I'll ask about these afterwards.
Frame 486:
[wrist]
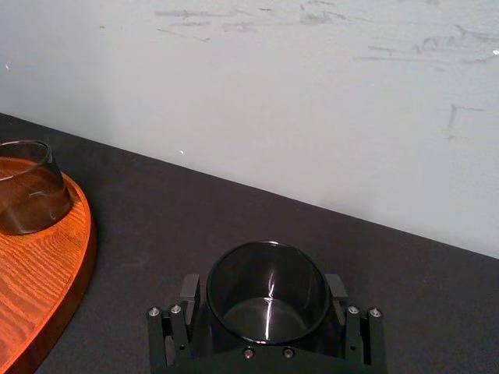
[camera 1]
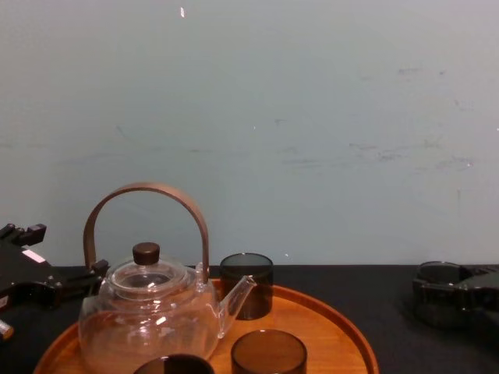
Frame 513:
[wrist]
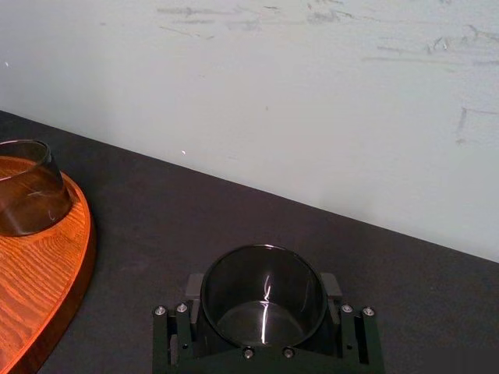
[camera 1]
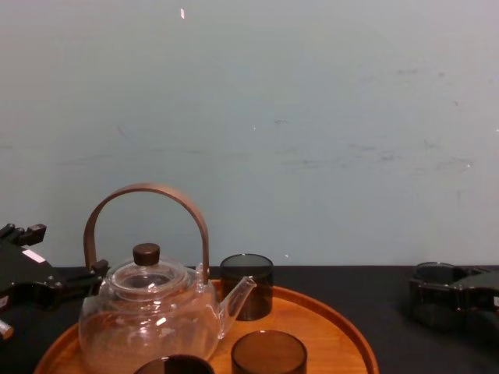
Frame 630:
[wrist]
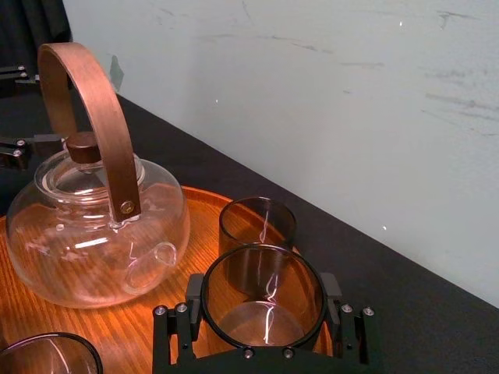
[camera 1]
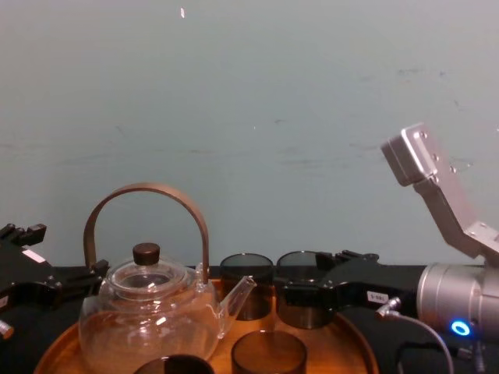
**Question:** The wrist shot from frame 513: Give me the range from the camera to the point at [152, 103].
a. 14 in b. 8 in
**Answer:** a. 14 in

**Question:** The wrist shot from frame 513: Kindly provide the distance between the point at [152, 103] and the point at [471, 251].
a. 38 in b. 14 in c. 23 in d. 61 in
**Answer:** b. 14 in

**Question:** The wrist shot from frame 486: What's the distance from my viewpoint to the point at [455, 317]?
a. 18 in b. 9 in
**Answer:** b. 9 in

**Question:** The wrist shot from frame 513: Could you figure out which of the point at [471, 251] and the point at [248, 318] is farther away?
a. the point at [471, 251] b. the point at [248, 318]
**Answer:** a. the point at [471, 251]

